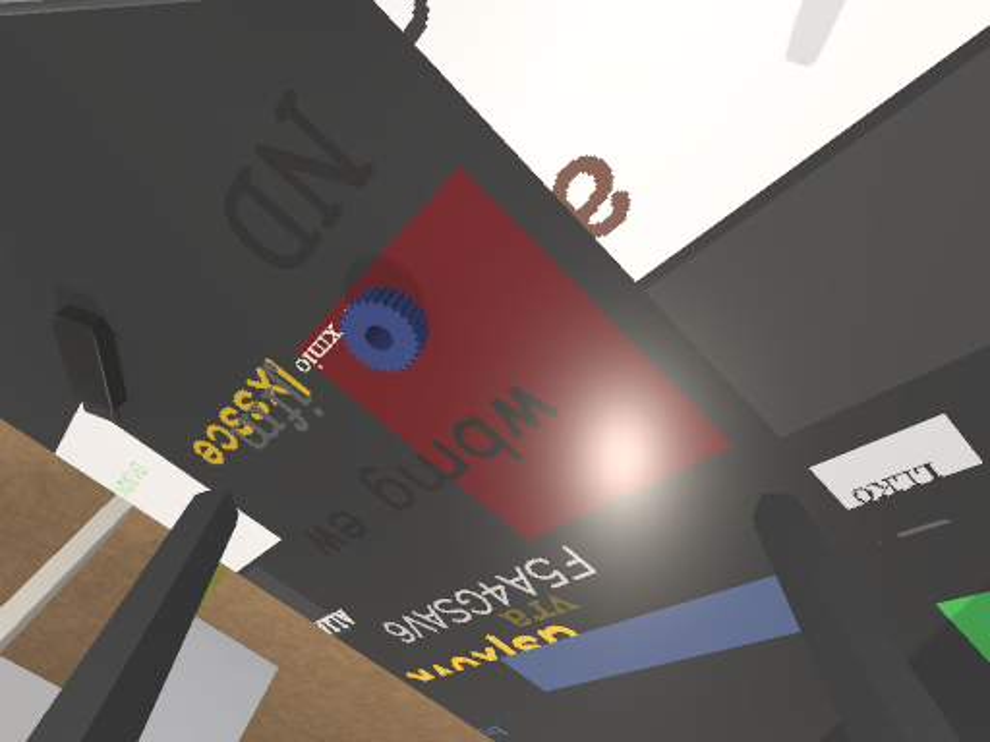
Relative to the gripper, the gear is on the left.
I need to move sideways to line up with the plug, and the move is 6in left.
Along where the gripper points, the separation between its tips and the point at (845, 356) is 2in.
Relative to the gripper, the point at (888, 404) is on the right.
The lateral move that lines the hand up with the point at (845, 356) is 4in right.
